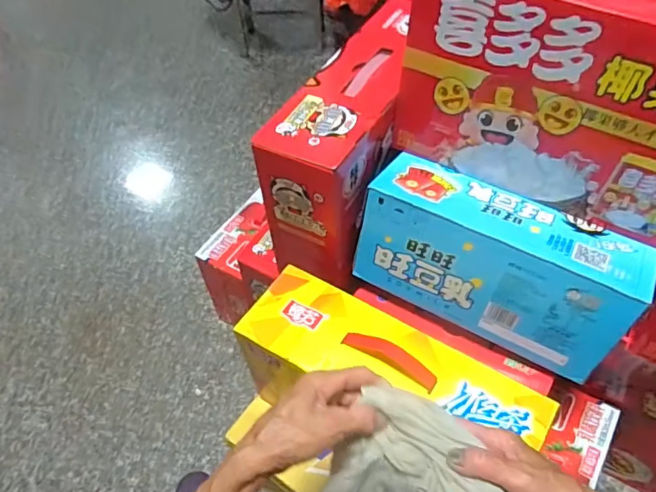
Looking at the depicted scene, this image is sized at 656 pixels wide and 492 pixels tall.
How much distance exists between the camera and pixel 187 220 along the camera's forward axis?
132.3 cm

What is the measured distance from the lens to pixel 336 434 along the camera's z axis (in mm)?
355

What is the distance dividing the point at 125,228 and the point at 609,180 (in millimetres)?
1180

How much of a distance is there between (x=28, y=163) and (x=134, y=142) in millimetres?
334

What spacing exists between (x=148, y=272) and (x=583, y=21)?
3.424 ft

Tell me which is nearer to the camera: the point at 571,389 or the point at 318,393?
the point at 318,393

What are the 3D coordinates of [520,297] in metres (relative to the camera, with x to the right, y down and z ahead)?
(0.212, 0.059, 0.530)

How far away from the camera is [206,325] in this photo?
3.527ft

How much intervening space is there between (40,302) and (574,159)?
1.178 metres

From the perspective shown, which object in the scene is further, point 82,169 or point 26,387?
point 82,169

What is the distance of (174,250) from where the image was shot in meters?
1.250

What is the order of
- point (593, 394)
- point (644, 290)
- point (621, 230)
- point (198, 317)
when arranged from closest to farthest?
1. point (644, 290)
2. point (621, 230)
3. point (593, 394)
4. point (198, 317)

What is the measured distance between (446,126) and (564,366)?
1.013ft

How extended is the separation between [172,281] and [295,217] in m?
0.678

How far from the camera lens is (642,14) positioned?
425mm

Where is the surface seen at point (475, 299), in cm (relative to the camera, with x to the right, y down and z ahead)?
(17.4, 6.6, 56.8)

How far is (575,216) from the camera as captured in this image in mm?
553

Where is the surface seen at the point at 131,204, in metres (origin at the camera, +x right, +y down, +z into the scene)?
(-0.562, -0.111, 1.402)

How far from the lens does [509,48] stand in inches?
19.12

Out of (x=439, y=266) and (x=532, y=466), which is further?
(x=439, y=266)

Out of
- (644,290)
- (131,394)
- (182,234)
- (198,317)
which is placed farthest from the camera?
(182,234)

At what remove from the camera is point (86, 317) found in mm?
1121

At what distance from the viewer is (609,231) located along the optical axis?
542mm
